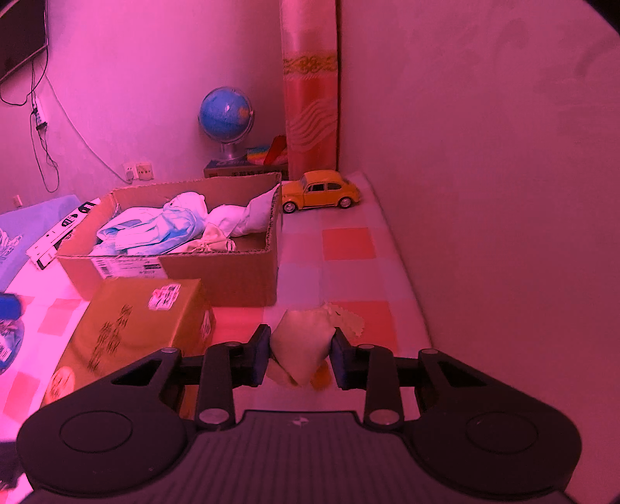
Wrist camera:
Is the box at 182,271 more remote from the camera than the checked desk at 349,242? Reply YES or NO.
NO

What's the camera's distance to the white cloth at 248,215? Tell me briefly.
Close to 29.4 centimeters.

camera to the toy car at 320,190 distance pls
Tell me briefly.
It's roughly 36.3 centimeters from the lens.

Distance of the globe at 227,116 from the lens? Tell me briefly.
That's 89.0 centimeters.

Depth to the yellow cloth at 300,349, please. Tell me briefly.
Somewhere near 13.1 centimeters.

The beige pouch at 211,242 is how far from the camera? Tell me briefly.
Depth: 26.0 centimeters.

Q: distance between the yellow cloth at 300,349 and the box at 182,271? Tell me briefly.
Just about 13.4 centimeters.

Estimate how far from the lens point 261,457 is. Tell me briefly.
It's 4.2 centimeters away.

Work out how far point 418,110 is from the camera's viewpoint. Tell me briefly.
It's roughly 22.4 centimeters from the lens.

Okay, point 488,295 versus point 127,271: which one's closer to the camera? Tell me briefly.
Point 488,295 is in front.

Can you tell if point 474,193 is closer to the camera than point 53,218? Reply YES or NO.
YES

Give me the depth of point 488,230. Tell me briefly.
Close to 14.3 centimeters.

